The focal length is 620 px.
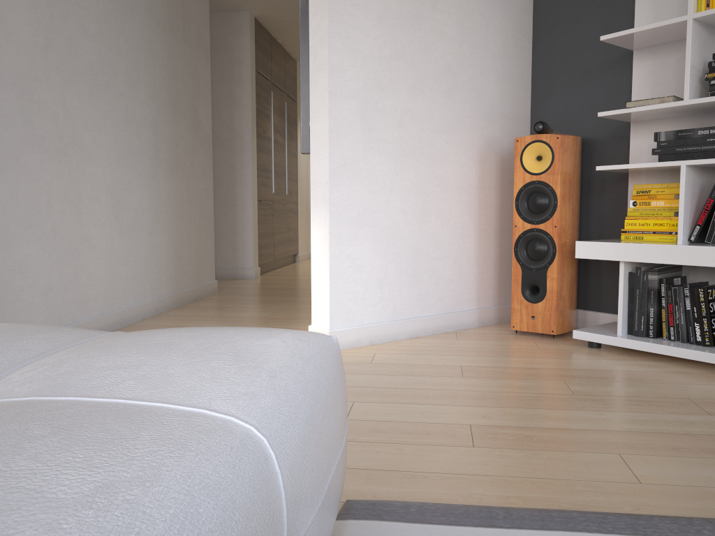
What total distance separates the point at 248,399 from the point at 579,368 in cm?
208

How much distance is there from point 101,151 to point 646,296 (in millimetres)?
2755

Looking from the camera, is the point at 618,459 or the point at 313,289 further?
the point at 313,289

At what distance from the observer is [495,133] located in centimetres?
343

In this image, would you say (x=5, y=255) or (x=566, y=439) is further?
(x=5, y=255)

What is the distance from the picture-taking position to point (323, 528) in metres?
0.89

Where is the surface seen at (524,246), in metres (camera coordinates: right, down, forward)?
(0.85, -0.11, 3.16)

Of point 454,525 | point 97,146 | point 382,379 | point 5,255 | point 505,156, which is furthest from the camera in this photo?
point 505,156

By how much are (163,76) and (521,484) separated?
3443mm

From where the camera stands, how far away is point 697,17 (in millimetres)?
2553

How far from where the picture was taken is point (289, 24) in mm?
6174

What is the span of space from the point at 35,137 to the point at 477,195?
217cm

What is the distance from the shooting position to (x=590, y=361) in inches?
103

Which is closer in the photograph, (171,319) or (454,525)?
(454,525)

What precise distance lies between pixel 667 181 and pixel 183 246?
3.01 meters

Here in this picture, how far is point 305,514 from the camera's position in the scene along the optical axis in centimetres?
78

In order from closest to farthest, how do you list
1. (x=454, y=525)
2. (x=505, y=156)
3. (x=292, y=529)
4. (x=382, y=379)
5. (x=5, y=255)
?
1. (x=292, y=529)
2. (x=454, y=525)
3. (x=382, y=379)
4. (x=5, y=255)
5. (x=505, y=156)

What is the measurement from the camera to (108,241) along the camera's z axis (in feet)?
10.9

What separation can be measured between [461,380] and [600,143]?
1.68 metres

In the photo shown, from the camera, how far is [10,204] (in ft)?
8.37

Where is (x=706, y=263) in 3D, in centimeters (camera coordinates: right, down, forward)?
(137, -2, 243)

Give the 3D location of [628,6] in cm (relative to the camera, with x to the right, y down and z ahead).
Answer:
(136, -131, 310)

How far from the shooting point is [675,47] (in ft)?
9.56
